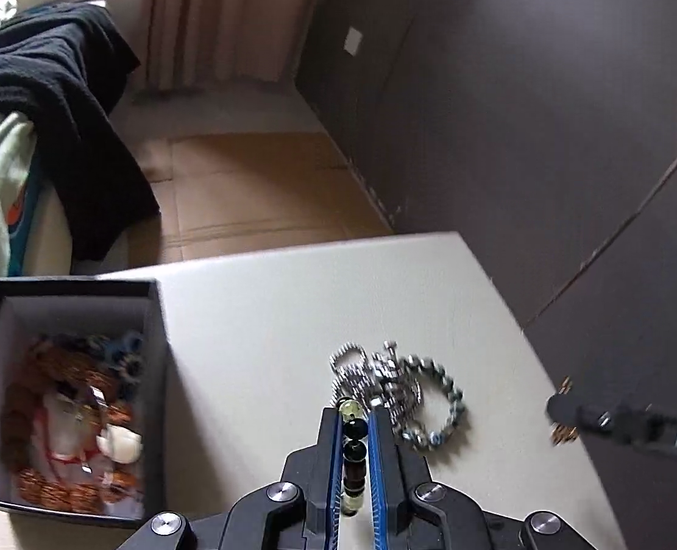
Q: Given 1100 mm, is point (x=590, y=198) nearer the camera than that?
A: Yes.
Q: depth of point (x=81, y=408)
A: 152 mm from the camera.
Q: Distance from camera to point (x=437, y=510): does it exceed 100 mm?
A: No.
